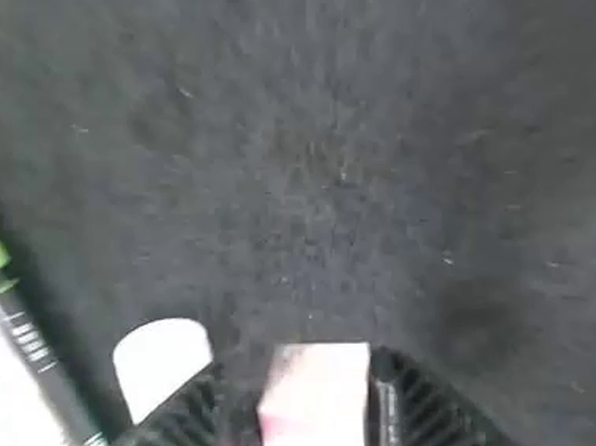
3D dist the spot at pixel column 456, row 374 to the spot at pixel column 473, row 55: 7.9 centimetres
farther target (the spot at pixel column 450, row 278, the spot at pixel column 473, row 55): the spot at pixel column 450, row 278
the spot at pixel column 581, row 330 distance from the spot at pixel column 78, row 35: 12.6 centimetres
